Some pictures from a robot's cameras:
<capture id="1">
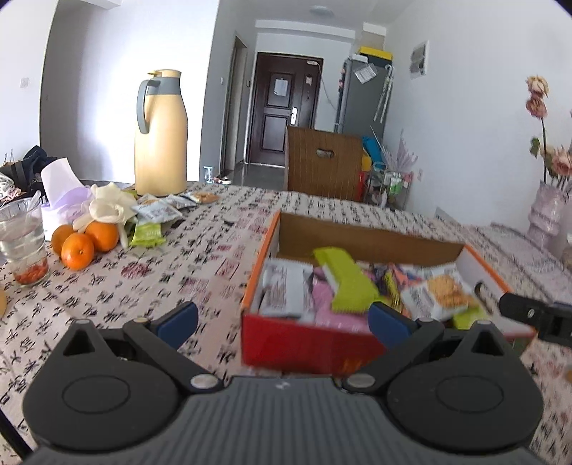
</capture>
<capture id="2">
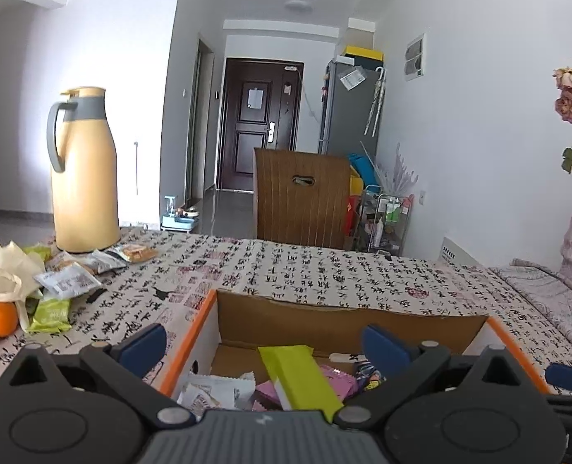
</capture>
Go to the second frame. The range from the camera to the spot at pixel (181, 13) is 2.22 m.
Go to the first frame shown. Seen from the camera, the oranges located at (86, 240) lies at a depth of 0.30 m.
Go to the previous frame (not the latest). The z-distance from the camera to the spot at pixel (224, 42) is 2.42 m.
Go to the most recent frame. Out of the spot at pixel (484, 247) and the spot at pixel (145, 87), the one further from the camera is the spot at pixel (145, 87).
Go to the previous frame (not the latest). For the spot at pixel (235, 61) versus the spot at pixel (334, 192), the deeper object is the spot at pixel (235, 61).
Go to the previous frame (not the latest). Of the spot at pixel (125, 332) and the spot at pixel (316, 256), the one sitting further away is the spot at pixel (316, 256).
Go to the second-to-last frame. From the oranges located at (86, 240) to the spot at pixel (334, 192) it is 1.11 m.
